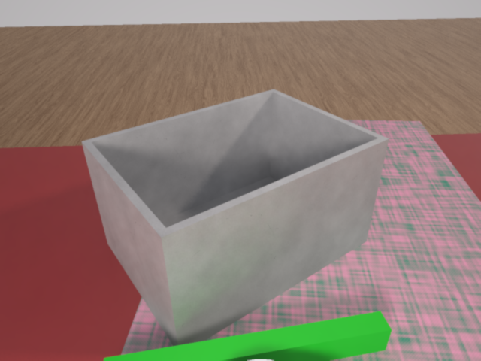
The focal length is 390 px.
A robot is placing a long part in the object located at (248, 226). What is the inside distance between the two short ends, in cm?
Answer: 18.6
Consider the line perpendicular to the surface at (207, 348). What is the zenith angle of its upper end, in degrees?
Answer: 0
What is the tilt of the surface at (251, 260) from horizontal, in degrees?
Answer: 90
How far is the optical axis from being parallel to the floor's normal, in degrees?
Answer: 57
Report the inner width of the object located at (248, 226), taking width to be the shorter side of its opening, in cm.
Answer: 13.0
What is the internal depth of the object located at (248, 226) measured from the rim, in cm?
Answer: 10.2
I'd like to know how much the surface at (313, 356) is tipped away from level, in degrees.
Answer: 90
